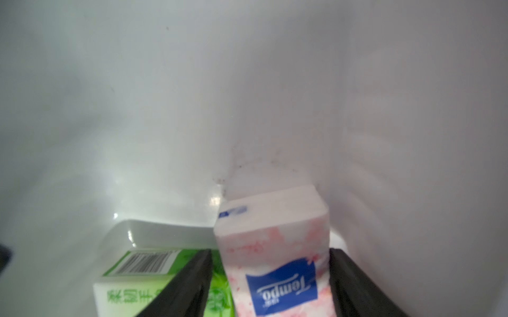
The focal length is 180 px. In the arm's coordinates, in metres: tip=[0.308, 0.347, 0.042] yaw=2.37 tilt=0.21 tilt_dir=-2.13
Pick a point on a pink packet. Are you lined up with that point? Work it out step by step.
Pink packet: at (280, 285)
Where the gripper would land: (267, 262)
Gap right in the image ≈ 0.006 m
Gap up in the image ≈ -0.002 m
Image right, in the arm's axes = (cos(yaw), sin(yaw)) = (cos(2.37), sin(2.37)) = (-0.717, 0.697)
Image up, in the arm's axes = (-sin(yaw), cos(yaw)) = (-0.697, -0.717)
Move = gap right * image right + gap up * image up = 0.006 * (-0.717, 0.697) + (-0.002) * (-0.697, -0.717) = (-0.003, 0.006) m
New position = tip + move = (0.308, 0.347) + (-0.003, 0.006) = (0.305, 0.353) m
Distance to move = sqrt((-0.003)^2 + 0.006^2) = 0.007 m
Lined up (within 0.02 m)? 0.007 < 0.02, so yes
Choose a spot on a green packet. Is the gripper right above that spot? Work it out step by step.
Green packet: at (137, 274)
Where the gripper would land: (267, 262)
Gap right in the image ≈ -0.067 m
Gap up in the image ≈ -0.004 m
Image right, in the arm's axes = (cos(yaw), sin(yaw)) = (cos(2.37), sin(2.37)) = (-0.717, 0.697)
Image up, in the arm's axes = (-sin(yaw), cos(yaw)) = (-0.697, -0.717)
Move = gap right * image right + gap up * image up = -0.067 * (-0.717, 0.697) + (-0.004) * (-0.697, -0.717) = (0.051, -0.044) m
New position = tip + move = (0.308, 0.347) + (0.051, -0.044) = (0.359, 0.303) m
Distance to move = sqrt(0.051^2 + (-0.044)^2) = 0.067 m
Lined up (within 0.02 m)? 0.067 >= 0.02, so no
